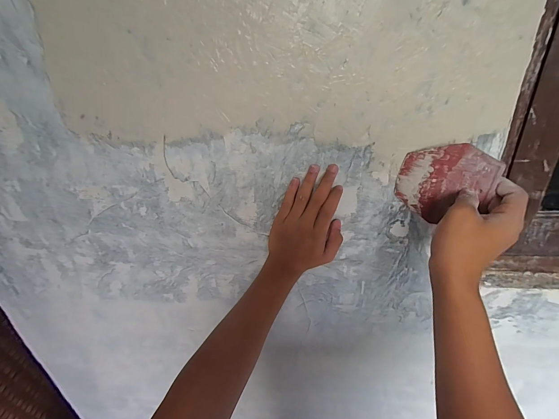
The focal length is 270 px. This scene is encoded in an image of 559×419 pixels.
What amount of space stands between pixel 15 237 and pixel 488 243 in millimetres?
714

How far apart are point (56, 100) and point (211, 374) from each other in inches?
15.75

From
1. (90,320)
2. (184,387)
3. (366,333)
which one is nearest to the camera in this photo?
(184,387)

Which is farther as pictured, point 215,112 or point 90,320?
point 90,320

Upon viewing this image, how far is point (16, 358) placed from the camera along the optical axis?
0.715m

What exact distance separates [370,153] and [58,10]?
410 millimetres

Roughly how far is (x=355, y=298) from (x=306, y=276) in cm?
9.0

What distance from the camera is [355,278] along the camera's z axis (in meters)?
0.444

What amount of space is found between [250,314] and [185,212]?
18.8 centimetres

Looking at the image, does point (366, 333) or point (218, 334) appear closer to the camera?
point (218, 334)

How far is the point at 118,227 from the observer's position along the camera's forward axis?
45.5cm

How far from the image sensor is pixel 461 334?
26.3 cm

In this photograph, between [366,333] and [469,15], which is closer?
[469,15]

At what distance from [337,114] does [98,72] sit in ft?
1.000

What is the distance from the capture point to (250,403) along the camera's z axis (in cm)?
65.4

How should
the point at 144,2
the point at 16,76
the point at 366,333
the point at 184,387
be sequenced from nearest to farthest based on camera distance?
the point at 184,387
the point at 144,2
the point at 16,76
the point at 366,333

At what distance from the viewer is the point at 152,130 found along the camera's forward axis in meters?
0.371

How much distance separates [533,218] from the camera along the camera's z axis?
0.399 meters

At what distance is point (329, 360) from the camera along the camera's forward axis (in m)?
0.545

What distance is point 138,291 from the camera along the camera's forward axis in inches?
20.47

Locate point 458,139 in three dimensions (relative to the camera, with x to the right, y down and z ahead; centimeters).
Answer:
(21.9, -8.6, 33.5)

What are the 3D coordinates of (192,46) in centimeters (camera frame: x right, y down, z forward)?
(-10.1, -19.0, 32.0)

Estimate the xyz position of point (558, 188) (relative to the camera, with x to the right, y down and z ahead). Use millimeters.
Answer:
(396, -30, 390)
